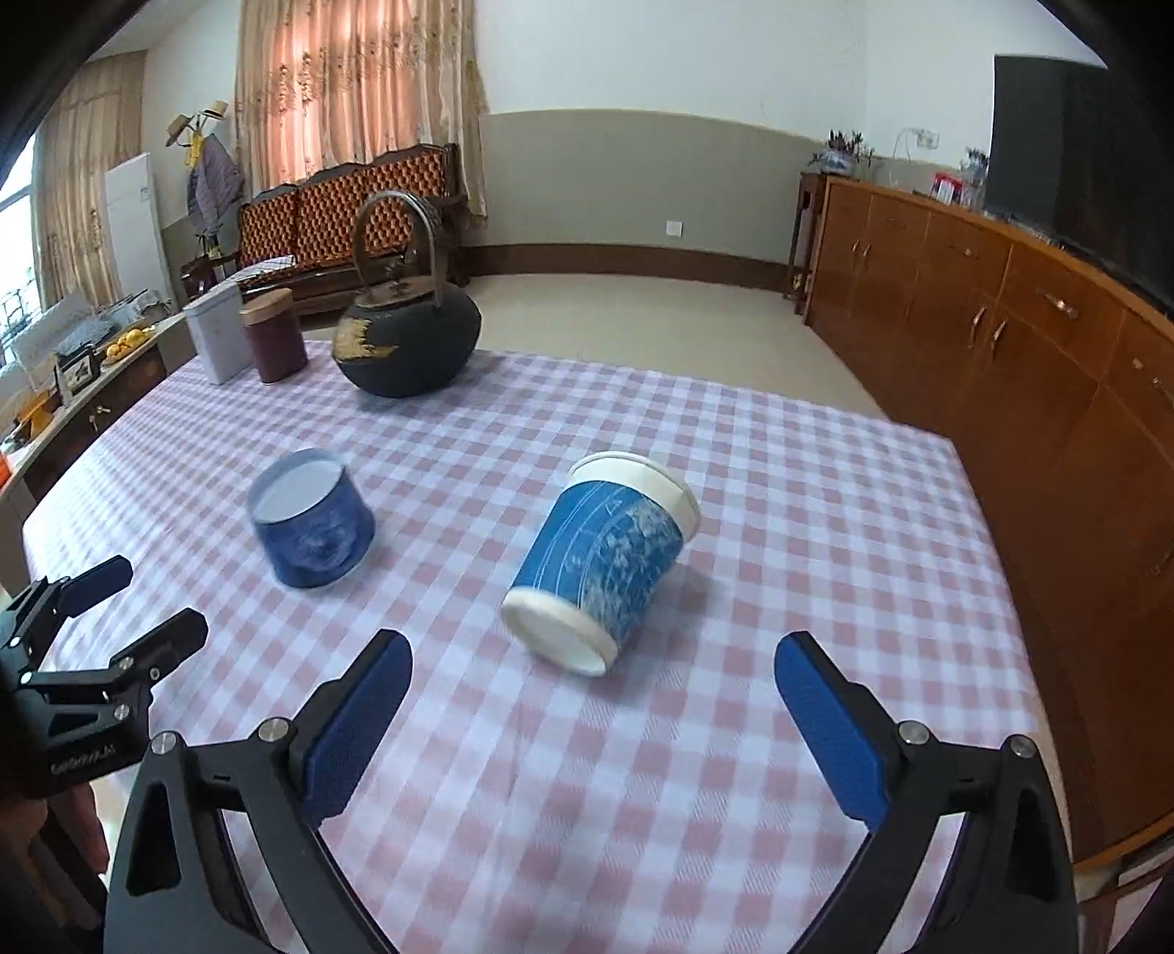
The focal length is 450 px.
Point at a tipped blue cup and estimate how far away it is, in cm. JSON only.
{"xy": [602, 562], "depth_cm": 17.5}
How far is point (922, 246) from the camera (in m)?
0.903
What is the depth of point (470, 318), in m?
0.373
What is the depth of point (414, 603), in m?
0.223
